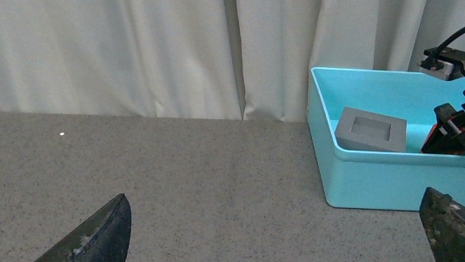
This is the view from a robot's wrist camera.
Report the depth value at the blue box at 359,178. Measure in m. 0.427 metres
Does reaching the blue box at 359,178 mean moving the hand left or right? Right
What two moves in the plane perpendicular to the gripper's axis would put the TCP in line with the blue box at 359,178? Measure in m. 0.139 metres to the right, then 0.190 metres down
